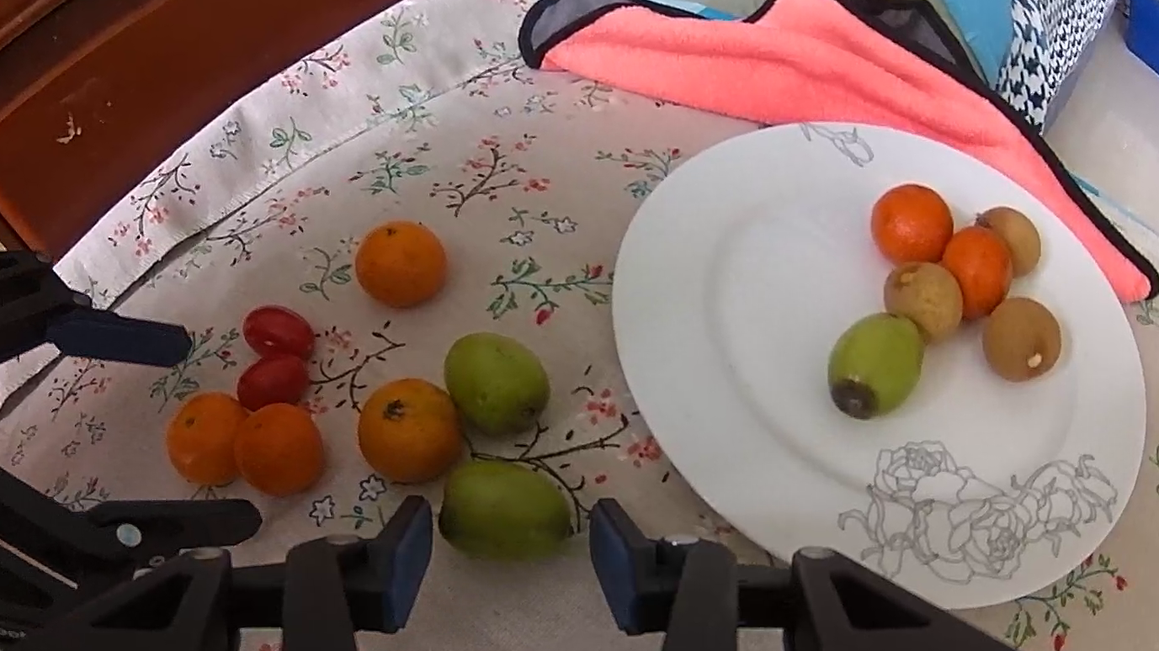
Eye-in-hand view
Q1. Horizontal direction for moving the green fruit seen at <495, 378> to the brown fruit seen at <920, 290>? (left/right)
A1. right

Q2. Would the robot find the green fruit seen at <495, 378> too wide for its fingers, which open to 1 cm?
A2. yes

Q3. I'm trying to figure out the layout here. Is the pink cloth seen at <808, 62> on the left or the right of the green fruit seen at <495, 378> in the photo?
A3. right

Q4. Can you tell whether the pink cloth seen at <808, 62> is farther from the camera or closer to it than the white plate seen at <990, 484>?
A4. farther

Q5. Look at the pink cloth seen at <808, 62>. Is the brown fruit seen at <920, 290> closer to the camera than that, or farther?
A5. closer

Q6. Toward the brown fruit seen at <920, 290> in the image: is the white plate seen at <990, 484> moved up or down?
A6. up

